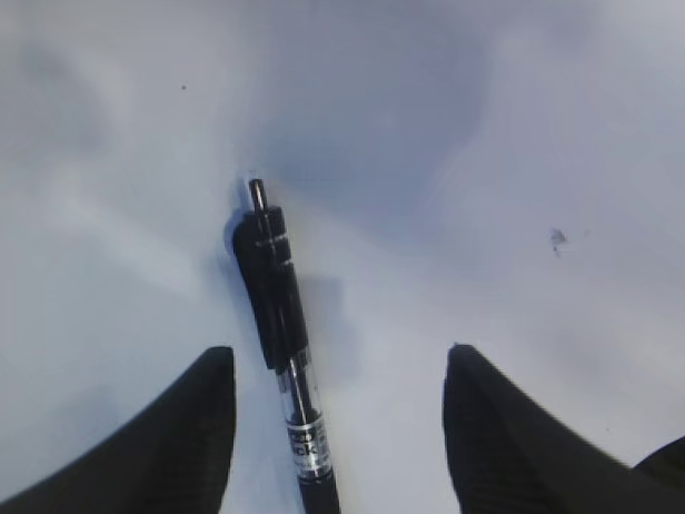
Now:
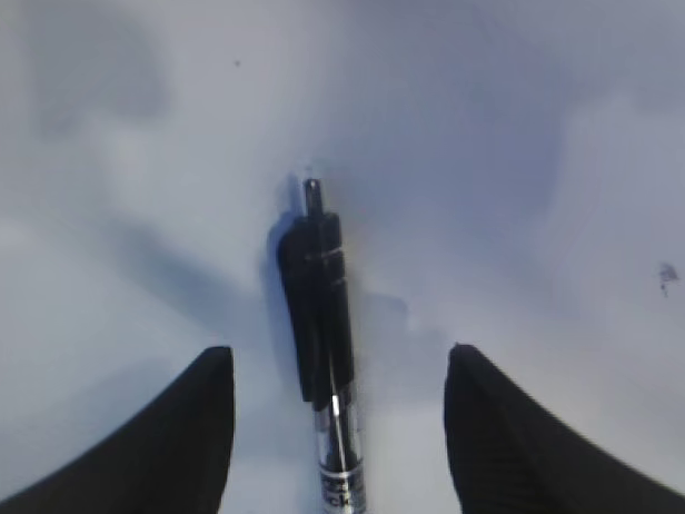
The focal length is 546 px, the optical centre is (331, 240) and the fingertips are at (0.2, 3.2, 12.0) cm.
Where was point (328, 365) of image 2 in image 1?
[283, 335]
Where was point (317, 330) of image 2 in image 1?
[272, 305]
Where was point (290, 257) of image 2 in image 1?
[243, 245]
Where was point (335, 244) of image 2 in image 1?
[280, 231]
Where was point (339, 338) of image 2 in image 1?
[291, 310]
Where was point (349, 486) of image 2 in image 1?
[312, 437]
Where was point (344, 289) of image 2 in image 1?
[291, 269]
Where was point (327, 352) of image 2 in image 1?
[281, 324]
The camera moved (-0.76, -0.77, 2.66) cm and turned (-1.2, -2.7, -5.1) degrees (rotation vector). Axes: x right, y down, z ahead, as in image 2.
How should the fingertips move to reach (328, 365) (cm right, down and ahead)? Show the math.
In image 1: (283, 335)
Lens distortion: small
With the camera's turn undone = (283, 335) rotated by (1.2, 2.7, 5.1) degrees = (301, 320)
Shift in y = 320 - 365 = -45 px
Pixels from centre = 320 - 240 = 80 px
Depth = (focal length · move down - pixels from centre · move ahead) / shift = (546 · (-0.77) - 80 · 2.66) / (-45) = (-420.42 - 212.8) / (-45) = -633.22 / (-45) = 14.1 cm
Right of the camera = (x - centre x) · depth / focal length = (328 - 331) · 14.1 / 546 = -0.1 cm
Down from the camera = (y - centre y) · depth / focal length = (365 - 240) · 14.1 / 546 = 3.2 cm
Offset = (right, down, depth) - fingertips = (-0.1, 3.2, 14.1) - (0.2, 3.2, 12.0) = (-0.3, 0.0, 2.1) cm
Would closing now pinch that exact spot? no
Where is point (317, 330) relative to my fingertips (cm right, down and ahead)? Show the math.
In image 1: (272, 305)
Lens distortion: small
With the camera's turn undone = (272, 305) rotated by (1.2, 2.7, 5.1) degrees = (293, 289)
Shift in y = 289 - 330 = -41 px
Pixels from centre = 289 - 240 = 49 px
Depth = (focal length · move down - pixels from centre · move ahead) / shift = (546 · (-0.77) - 49 · 2.66) / (-41) = (-420.42 - 130.34) / (-41) = -550.76 / (-41) = 13.4 cm
Right of the camera = (x - centre x) · depth / focal length = (317 - 331) · 13.4 / 546 = -0.3 cm
Down from the camera = (y - centre y) · depth / focal length = (330 - 240) · 13.4 / 546 = 2.2 cm
Offset = (right, down, depth) - fingertips = (-0.3, 2.2, 13.4) - (0.2, 3.2, 12.0) = (-0.5, -1.0, 1.4) cm
Would closing now pinch that exact spot? no
